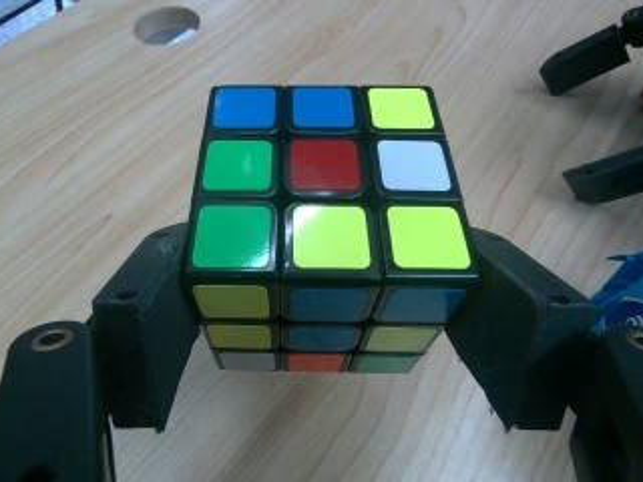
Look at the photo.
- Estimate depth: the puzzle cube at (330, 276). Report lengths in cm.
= 8.2
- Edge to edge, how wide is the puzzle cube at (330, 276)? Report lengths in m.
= 0.056
